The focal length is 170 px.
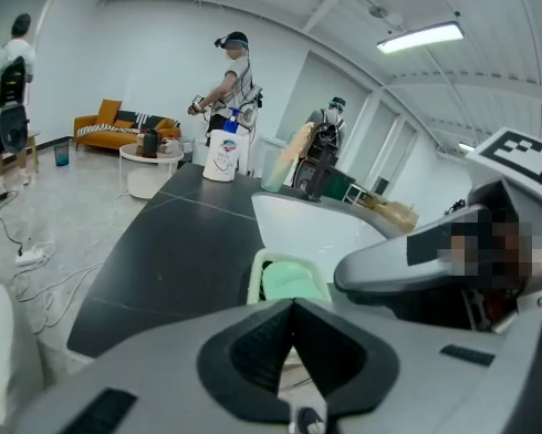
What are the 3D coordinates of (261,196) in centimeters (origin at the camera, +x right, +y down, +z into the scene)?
(-2.5, -5.3, 43.1)

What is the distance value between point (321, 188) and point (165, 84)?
3.114 meters

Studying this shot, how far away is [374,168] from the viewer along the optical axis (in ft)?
11.572

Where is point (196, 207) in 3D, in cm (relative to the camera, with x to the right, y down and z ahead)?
(-12.4, -1.6, 27.0)

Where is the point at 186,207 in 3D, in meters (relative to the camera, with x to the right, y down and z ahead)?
(-0.137, -0.015, 0.260)

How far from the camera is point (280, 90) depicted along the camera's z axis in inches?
95.21

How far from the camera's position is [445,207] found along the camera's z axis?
10.300 ft

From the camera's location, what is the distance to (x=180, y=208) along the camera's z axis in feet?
0.823

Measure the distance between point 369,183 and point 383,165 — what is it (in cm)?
55.2

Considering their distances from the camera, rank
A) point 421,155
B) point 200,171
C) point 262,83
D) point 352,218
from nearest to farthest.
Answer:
point 200,171, point 352,218, point 262,83, point 421,155

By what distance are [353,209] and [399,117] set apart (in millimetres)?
4159

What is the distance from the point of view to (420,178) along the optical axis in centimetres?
363.7

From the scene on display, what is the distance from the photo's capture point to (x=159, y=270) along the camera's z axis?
14.9 centimetres

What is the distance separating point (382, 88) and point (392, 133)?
1.137 metres

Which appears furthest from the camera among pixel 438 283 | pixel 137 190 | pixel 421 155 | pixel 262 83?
pixel 421 155

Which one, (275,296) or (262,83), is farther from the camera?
(262,83)

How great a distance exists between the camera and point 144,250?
0.529 feet

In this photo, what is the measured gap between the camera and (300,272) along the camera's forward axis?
16.9cm

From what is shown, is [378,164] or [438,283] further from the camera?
[378,164]

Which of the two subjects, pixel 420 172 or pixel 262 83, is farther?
pixel 420 172

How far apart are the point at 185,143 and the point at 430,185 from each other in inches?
235.24

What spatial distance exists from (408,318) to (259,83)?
3180 mm

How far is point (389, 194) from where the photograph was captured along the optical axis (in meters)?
3.811
